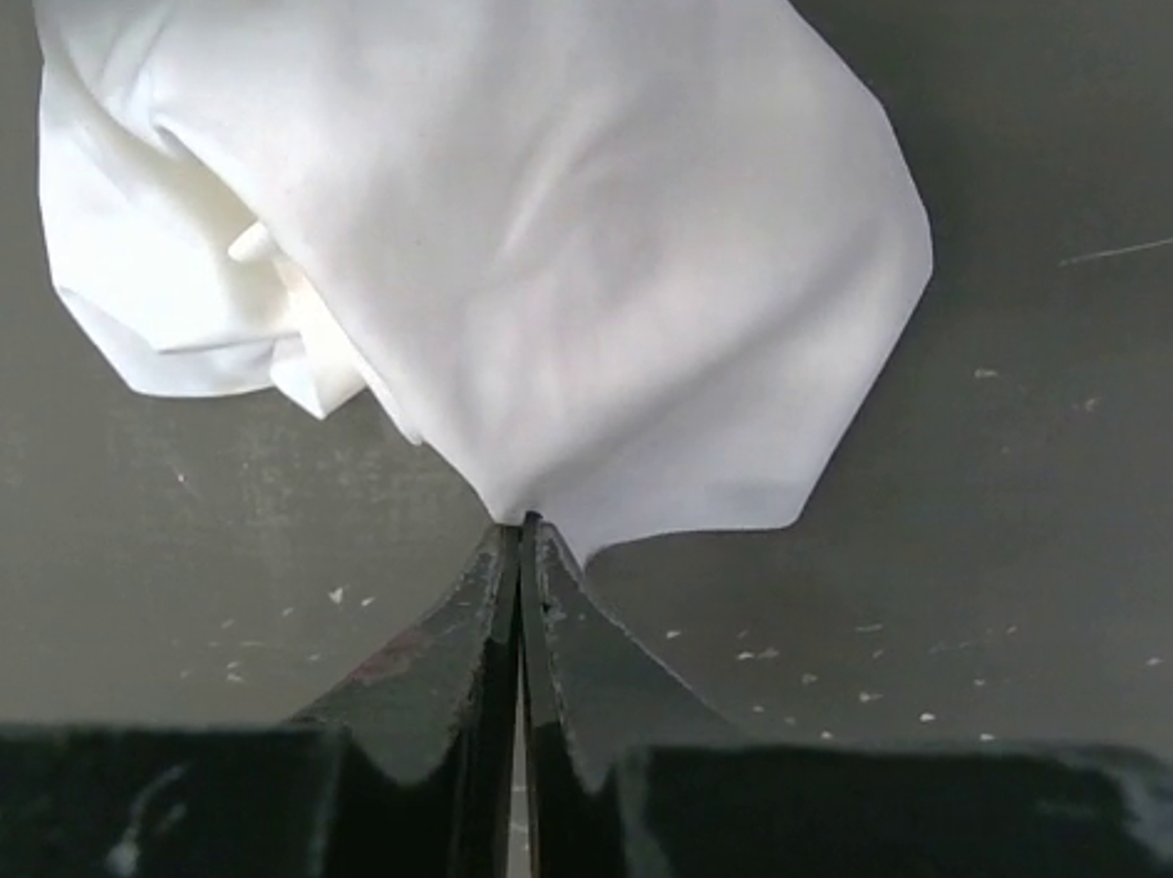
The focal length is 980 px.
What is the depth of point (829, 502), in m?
0.174
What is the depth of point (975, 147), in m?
0.157
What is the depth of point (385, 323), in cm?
11.6
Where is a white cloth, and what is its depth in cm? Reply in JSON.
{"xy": [427, 117], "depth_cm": 11.3}
